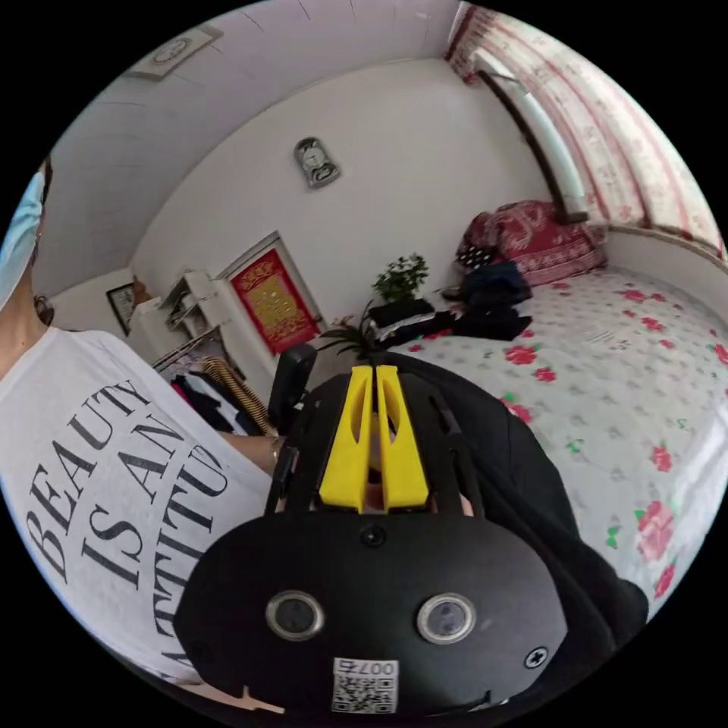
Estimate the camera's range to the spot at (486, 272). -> 1.17 m
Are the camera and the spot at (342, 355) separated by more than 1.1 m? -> yes
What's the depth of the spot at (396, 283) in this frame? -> 1.56 m
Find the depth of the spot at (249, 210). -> 1.51 m
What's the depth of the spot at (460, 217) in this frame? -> 1.57 m
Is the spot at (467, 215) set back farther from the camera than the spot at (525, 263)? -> yes
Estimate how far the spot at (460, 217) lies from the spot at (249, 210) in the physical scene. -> 2.00 m
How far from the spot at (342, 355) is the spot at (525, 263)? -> 1.94 m
